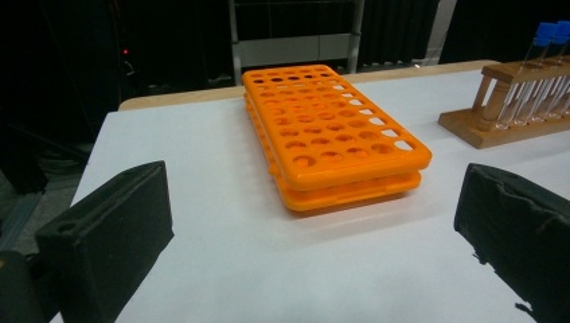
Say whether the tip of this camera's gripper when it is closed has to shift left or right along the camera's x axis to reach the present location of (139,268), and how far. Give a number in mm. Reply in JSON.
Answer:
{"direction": "left", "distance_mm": 45}

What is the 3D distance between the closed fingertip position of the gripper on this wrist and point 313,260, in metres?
0.12

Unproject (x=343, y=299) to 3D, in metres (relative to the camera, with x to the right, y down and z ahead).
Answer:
(0.038, 0.089, 0.186)

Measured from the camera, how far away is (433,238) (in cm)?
22.7

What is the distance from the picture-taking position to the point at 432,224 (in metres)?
0.24

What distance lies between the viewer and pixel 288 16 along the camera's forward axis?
194.9 centimetres

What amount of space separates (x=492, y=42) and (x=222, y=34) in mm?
1611

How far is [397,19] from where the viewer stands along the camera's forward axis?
2292 mm

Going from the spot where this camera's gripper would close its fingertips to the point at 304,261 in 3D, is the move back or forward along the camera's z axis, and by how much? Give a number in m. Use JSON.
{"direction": "forward", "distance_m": 0.097}

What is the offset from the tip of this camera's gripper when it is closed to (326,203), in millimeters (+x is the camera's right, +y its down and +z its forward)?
(23, 28, 122)

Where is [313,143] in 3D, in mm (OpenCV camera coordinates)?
(26, -16, 257)

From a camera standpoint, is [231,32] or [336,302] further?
[231,32]

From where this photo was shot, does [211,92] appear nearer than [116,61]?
Yes

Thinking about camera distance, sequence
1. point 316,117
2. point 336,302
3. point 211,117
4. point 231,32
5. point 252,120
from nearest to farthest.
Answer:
point 336,302 < point 316,117 < point 252,120 < point 211,117 < point 231,32

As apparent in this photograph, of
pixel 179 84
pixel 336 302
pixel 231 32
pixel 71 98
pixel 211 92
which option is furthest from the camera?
pixel 179 84

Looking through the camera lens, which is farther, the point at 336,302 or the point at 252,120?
the point at 252,120

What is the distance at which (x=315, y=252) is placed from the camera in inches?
8.49

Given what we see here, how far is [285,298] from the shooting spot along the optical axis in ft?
0.61

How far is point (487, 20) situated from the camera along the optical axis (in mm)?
1251

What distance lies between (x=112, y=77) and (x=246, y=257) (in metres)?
1.35

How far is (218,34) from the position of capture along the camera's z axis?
80.67 inches

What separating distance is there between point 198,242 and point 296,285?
82 millimetres

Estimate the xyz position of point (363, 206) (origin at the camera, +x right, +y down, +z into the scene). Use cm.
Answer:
(7.0, 4.0, 25.5)

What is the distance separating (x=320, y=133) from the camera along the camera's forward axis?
262 mm

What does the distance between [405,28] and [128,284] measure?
2.75m

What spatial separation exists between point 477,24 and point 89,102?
5.728 feet

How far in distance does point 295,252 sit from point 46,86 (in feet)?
4.40
